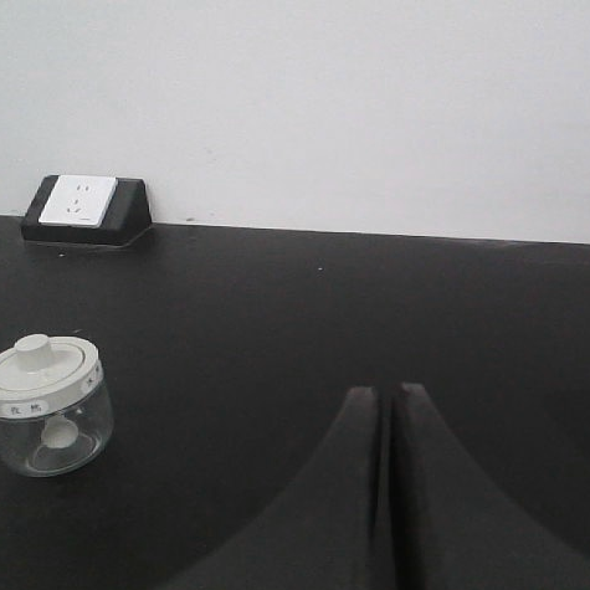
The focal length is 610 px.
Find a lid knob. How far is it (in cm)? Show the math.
Location: (32, 348)
Opposite edges: (30, 335), (38, 369)
Apparent size = √((38 − 30)² + (369 − 335)²) = 35 px
Real size ≈ 2.7 cm
Distance from the camera = focal length × real size ÷ apparent size = 610 × 2.7 ÷ 35 = 47.1 cm
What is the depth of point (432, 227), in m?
0.882
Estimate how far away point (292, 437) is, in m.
0.497
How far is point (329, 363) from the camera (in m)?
0.592
